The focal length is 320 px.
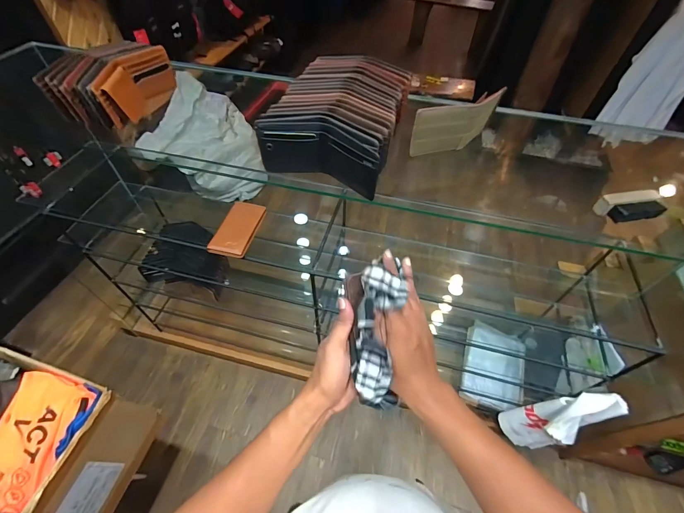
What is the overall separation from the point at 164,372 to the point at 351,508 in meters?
1.445

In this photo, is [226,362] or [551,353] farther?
[226,362]

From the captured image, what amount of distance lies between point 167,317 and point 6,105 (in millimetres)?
1061

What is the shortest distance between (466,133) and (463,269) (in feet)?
4.101

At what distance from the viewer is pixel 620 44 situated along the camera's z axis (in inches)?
79.25

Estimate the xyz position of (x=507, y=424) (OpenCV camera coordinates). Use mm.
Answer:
(589, 598, 1141)

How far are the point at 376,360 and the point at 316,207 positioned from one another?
1926mm

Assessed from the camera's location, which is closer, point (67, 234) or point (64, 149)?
point (67, 234)

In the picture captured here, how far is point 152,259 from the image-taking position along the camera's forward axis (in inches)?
42.03

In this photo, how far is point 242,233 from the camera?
838 millimetres

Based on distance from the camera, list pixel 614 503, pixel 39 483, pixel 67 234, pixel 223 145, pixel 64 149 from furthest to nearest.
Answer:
pixel 223 145, pixel 64 149, pixel 614 503, pixel 67 234, pixel 39 483

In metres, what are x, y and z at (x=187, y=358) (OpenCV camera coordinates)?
(-0.728, 0.480, 1.513)

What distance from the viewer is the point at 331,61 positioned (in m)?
0.673

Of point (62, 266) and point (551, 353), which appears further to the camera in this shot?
point (62, 266)

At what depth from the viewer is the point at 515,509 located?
1.096 feet

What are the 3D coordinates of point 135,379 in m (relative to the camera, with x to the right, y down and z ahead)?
(-0.954, 0.571, 1.481)

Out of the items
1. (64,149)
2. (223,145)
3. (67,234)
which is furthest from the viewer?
(223,145)

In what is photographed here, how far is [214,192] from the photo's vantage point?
206.0 cm

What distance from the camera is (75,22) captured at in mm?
1464

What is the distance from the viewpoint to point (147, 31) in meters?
1.676

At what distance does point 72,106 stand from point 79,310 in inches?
57.87

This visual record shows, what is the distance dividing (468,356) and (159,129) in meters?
2.012

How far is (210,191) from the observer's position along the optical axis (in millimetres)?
2039
